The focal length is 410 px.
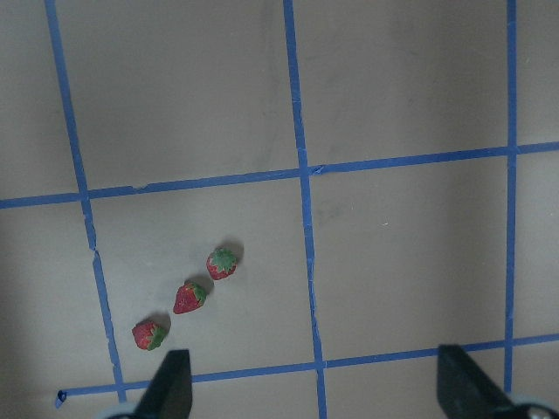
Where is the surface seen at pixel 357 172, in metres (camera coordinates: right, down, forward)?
(0.086, -0.044, 0.453)

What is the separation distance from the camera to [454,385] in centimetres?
13.1

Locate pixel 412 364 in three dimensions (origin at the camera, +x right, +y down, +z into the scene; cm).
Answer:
(16.2, 18.8, 49.6)

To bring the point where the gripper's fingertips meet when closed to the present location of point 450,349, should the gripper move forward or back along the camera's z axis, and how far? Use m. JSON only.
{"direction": "back", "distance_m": 0.022}

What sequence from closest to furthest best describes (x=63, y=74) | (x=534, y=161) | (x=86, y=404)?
(x=63, y=74)
(x=534, y=161)
(x=86, y=404)

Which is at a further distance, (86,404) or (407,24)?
(86,404)

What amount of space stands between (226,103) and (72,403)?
1.319ft

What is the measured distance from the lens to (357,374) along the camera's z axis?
0.496 meters

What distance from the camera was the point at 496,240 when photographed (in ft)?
1.550

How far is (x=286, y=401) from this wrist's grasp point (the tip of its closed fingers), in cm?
38.2

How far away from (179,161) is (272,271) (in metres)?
0.162

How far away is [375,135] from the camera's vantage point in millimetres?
446

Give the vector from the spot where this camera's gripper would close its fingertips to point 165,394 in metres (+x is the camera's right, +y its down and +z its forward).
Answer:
(-0.045, -0.005, -0.045)

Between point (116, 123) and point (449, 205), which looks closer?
point (116, 123)

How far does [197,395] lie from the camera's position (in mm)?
494

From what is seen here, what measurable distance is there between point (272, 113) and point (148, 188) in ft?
0.519

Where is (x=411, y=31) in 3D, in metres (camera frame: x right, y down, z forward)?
(0.139, -0.190, 0.428)

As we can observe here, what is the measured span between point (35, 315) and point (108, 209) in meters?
0.155

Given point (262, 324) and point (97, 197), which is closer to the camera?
point (97, 197)

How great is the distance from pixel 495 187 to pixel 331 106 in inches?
8.27

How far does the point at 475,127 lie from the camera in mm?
448

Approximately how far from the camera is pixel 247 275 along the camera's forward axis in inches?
18.49

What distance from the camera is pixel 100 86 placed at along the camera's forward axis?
0.427 m

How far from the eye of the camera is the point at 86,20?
415 millimetres

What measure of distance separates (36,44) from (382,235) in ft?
1.391

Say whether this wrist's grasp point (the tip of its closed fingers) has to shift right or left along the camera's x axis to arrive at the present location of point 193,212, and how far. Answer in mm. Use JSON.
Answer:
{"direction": "left", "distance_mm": 110}

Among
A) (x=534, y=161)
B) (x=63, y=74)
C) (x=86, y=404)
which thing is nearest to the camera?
(x=63, y=74)
